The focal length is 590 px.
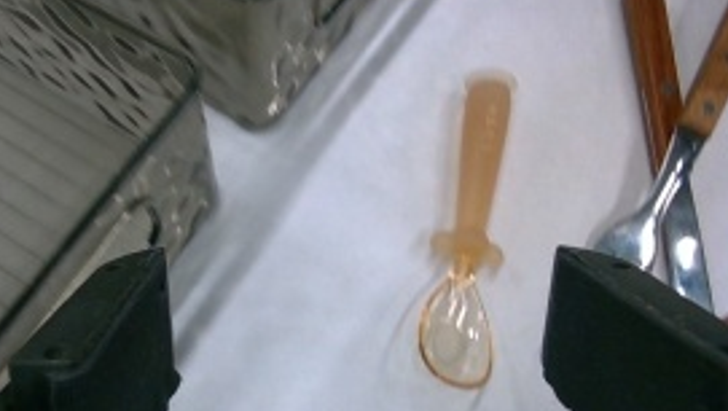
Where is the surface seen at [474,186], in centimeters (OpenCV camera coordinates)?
(4.2, -0.7, 23.1)

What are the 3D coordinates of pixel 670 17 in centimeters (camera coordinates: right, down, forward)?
(14.2, -8.7, 29.2)

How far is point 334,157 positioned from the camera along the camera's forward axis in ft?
0.78

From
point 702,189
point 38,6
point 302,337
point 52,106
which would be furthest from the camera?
point 702,189

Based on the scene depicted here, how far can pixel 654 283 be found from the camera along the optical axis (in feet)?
0.29

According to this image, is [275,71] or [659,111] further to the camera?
[659,111]

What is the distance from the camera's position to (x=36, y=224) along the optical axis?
20.8 cm

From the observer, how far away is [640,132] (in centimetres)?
26.3

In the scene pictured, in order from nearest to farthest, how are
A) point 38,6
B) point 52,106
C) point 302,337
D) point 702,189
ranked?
point 38,6 → point 302,337 → point 52,106 → point 702,189

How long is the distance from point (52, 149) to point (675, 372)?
0.731 feet

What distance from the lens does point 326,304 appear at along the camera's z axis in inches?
8.37

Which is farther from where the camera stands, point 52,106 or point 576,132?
point 576,132

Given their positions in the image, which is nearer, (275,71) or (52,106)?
(275,71)

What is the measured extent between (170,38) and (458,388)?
16.2 cm

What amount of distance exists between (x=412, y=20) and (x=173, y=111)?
0.498 feet

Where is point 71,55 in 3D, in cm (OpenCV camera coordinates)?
(-10.0, -5.1, 19.3)

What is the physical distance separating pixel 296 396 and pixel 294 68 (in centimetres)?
12.1

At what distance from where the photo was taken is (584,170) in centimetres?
25.1

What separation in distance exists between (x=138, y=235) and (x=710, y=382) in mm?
145

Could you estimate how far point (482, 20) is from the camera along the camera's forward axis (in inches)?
10.93

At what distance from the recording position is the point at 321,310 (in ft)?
0.69

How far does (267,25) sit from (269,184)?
6.8 cm

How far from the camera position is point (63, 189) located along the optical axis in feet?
0.71
